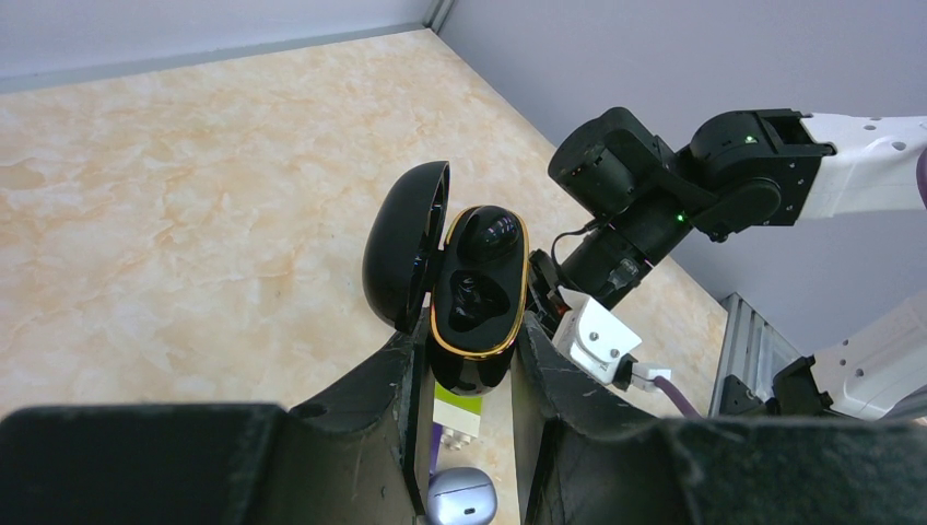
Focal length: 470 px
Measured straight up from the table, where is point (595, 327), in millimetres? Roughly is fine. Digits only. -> 171
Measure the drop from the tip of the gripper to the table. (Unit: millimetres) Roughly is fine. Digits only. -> 252
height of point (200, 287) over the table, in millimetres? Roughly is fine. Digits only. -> 0
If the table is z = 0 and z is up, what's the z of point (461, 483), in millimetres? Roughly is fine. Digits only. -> 26
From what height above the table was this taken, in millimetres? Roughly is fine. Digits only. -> 363
